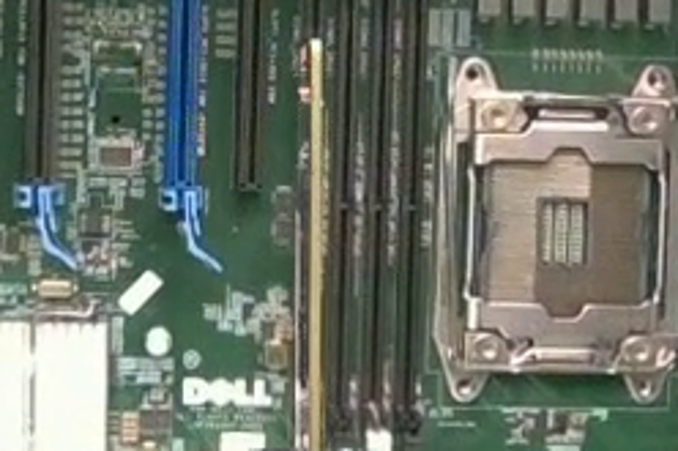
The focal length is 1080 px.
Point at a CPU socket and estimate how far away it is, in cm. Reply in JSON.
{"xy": [564, 189], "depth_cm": 32.3}
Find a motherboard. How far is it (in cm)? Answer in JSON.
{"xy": [553, 263], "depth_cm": 32.4}
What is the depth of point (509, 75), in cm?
32.4
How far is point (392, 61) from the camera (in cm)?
32.1
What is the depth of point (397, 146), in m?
0.32
